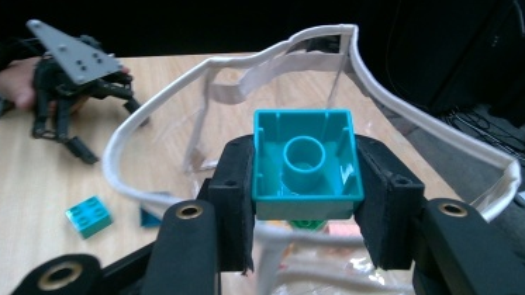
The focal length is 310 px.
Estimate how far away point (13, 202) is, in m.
0.331
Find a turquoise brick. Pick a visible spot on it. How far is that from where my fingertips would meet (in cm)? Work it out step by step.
Where the fingertips would meet: at (301, 155), depth ≈ 11.2 cm
Turquoise brick: at (89, 218), depth ≈ 31.3 cm
Ahead = object depth - fingertip depth = 31.3 - 11.2 = 20.1 cm
Right of the fingertips ≈ -20.2 cm
Down from the fingertips ≈ 7.6 cm
Distance = √(ahead² + right² + down²) = √(20.1² + (-20.2)² + 7.6²) = 29.5 cm
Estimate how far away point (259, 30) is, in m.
1.286
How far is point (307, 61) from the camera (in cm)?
35.2
